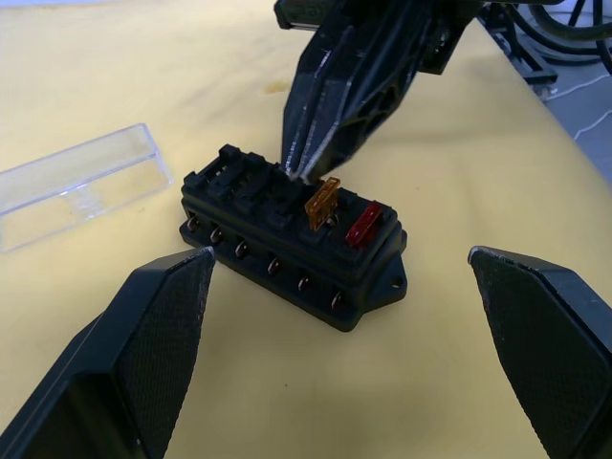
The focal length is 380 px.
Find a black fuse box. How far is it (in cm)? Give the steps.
Pixel: (243, 206)
Opposite edges: (196, 173), (406, 292)
Span in pixels = √((406 − 196)² + (292 − 173)²) = 241 px
Actual span ≈ 10.4 cm
Depth = focal length × actual span ÷ span in pixels = 380 × 10.4 ÷ 241 = 16.4 cm
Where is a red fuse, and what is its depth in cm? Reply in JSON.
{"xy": [361, 229], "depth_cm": 13.4}
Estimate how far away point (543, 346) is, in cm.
7.2
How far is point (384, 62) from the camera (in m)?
0.108
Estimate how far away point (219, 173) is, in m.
0.172
